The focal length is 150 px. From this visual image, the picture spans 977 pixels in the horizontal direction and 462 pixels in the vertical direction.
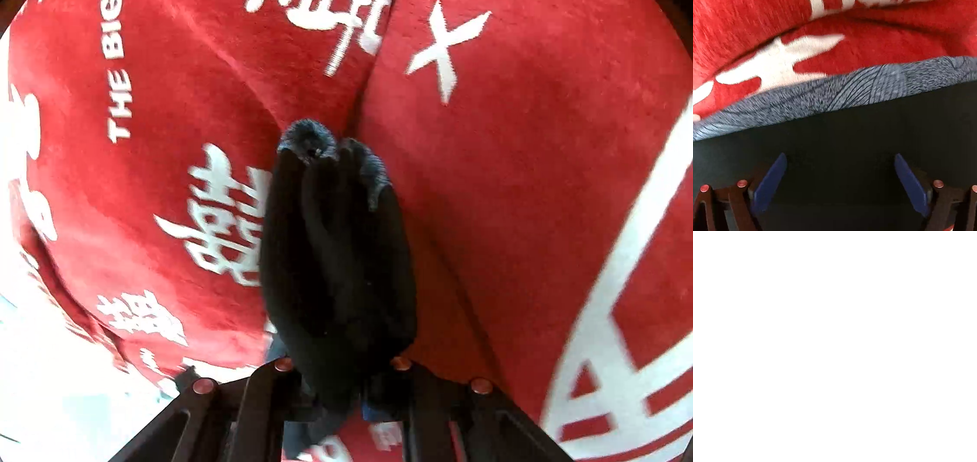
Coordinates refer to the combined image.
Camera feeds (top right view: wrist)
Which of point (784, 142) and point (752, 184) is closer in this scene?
point (752, 184)

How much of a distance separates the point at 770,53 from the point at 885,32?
14.7cm

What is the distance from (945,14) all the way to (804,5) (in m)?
0.205

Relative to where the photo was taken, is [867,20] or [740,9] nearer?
[740,9]

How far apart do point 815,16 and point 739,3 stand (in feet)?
0.273

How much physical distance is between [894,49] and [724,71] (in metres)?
0.227

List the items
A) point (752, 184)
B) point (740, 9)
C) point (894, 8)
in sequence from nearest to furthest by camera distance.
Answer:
point (752, 184) < point (740, 9) < point (894, 8)

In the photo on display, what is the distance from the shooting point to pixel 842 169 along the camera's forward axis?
11.7 cm

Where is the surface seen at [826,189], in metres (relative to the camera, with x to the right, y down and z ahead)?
(-0.007, 0.061, 0.112)

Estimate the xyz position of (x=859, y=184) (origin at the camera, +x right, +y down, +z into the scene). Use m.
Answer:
(0.020, 0.057, 0.113)

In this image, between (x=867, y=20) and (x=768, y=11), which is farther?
(x=867, y=20)

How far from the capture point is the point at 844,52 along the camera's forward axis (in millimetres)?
154

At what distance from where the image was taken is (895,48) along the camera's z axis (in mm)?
159

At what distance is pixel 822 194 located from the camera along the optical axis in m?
0.111

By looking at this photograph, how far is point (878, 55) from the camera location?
0.511 ft

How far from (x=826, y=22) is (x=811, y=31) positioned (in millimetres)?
21

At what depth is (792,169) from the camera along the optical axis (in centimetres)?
12.0

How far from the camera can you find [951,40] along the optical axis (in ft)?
0.560

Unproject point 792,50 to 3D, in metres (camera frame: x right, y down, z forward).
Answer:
(-0.048, -0.073, 0.152)

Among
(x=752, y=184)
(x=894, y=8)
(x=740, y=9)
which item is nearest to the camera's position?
(x=752, y=184)

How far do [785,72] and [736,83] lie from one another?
7.4 centimetres

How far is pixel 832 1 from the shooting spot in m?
0.118

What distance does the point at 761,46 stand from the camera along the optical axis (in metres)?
0.154
